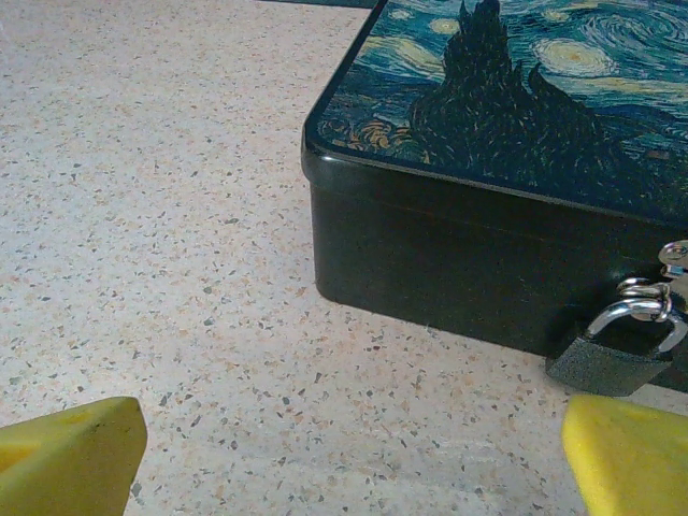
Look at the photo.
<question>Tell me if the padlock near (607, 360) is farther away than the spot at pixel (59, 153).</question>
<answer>No.</answer>
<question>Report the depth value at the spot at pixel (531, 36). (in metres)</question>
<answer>0.18m.</answer>
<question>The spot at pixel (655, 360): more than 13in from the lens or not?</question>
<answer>No.</answer>
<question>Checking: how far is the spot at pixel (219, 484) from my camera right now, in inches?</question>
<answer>6in.</answer>
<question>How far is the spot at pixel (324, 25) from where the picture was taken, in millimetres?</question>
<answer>368mm.</answer>
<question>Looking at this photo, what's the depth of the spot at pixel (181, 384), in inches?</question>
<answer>7in.</answer>
